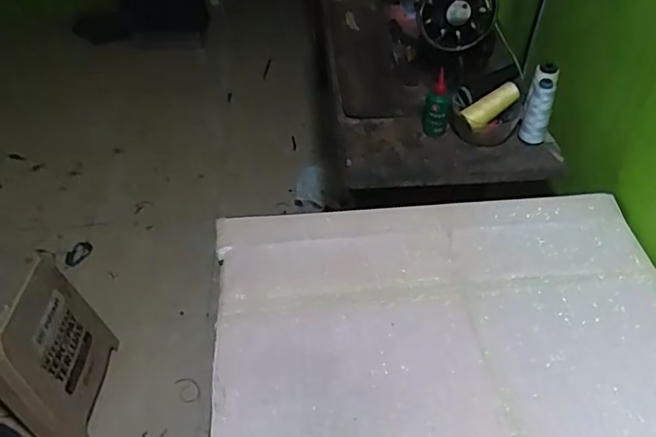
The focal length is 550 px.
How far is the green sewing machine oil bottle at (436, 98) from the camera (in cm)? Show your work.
Opposite edges: (442, 68), (432, 137)
Actual span ~ 11.9 cm
Span in the image = sqrt((442 - 432)**2 + (137 - 68)**2) = 70 px
Depth = focal length * actual span / span in the image = 550 * 11.9 / 70 = 93.5 cm
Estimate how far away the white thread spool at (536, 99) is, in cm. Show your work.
Opposite edges: (548, 62), (529, 145)
Actual span ~ 14.7 cm
Span in the image = sqrt((548 - 529)**2 + (145 - 62)**2) = 85 px
Depth = focal length * actual span / span in the image = 550 * 14.7 / 85 = 95.1 cm
